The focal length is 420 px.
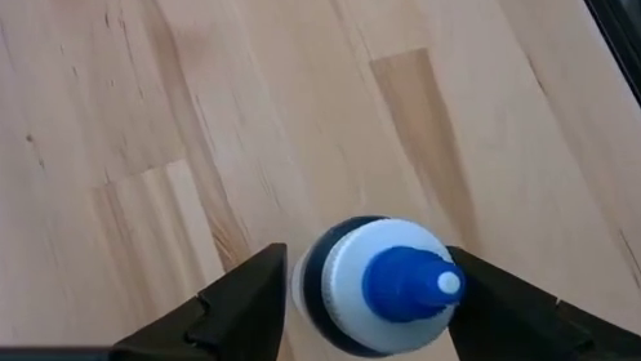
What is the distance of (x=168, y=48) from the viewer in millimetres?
194

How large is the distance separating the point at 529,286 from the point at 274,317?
0.168 feet

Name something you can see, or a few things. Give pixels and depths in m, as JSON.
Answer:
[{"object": "blue food coloring bottle", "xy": [382, 299], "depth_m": 0.082}]

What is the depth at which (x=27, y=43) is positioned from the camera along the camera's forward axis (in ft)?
0.611

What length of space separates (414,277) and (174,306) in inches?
4.82

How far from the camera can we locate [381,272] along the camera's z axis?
0.084 metres

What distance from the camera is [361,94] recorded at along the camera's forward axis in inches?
7.85

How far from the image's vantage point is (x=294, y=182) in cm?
18.5

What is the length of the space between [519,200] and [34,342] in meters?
0.213

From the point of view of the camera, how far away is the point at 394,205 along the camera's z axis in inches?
7.40

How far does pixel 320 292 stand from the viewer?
94 millimetres

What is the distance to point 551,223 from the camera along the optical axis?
19.5 cm

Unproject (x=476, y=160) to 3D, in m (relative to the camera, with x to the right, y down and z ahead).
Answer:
(0.075, -0.010, 0.199)

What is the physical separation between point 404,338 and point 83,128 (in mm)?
161

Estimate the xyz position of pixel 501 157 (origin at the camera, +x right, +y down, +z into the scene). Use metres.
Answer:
(0.088, -0.011, 0.200)
